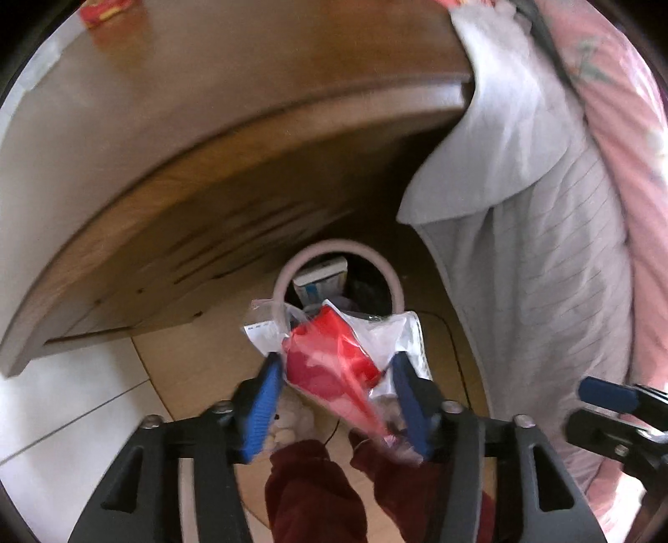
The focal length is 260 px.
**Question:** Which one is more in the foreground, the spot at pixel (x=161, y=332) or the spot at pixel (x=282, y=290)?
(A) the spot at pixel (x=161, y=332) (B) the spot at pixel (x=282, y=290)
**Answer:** B

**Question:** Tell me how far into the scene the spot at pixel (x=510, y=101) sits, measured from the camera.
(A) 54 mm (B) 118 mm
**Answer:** B

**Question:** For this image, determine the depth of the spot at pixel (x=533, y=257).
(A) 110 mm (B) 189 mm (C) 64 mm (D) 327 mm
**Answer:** B

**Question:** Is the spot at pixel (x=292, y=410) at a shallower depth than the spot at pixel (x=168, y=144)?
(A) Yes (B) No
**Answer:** B

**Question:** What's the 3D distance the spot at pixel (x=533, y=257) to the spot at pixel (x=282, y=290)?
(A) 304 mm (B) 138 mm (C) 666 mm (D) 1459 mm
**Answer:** A

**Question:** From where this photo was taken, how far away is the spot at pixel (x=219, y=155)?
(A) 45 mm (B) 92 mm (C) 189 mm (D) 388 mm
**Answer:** B

